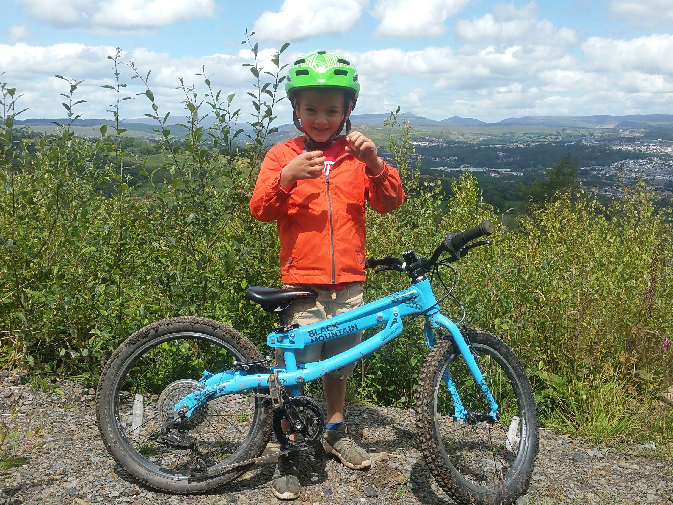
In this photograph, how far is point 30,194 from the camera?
156 inches

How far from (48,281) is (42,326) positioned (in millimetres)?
361

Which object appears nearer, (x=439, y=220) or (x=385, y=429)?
(x=385, y=429)

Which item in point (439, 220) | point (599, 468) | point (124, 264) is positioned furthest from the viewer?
point (439, 220)

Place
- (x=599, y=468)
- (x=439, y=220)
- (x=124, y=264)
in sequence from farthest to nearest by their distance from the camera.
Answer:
(x=439, y=220)
(x=124, y=264)
(x=599, y=468)

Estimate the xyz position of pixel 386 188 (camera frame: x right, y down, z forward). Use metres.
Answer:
(0.29, -0.37, 3.13)

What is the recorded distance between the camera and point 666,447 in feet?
11.9

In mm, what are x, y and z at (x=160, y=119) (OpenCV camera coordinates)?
(-1229, -930, 3777)

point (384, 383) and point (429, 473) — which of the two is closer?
point (429, 473)

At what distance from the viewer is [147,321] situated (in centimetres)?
394

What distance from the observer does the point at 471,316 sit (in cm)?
417

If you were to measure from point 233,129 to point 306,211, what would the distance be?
4.28ft

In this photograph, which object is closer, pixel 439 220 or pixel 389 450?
pixel 389 450

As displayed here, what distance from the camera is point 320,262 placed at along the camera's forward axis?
3002 mm

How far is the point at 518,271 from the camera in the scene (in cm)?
428

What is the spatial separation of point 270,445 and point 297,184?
1.58 metres

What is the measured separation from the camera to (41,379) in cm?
402

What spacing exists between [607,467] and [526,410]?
778 millimetres

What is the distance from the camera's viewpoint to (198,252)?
4034 millimetres

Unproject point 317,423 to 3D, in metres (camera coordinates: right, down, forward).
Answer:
(-0.11, 0.94, 2.96)

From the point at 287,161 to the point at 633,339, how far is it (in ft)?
10.1

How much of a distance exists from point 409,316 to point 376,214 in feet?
6.68

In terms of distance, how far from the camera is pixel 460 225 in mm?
5814
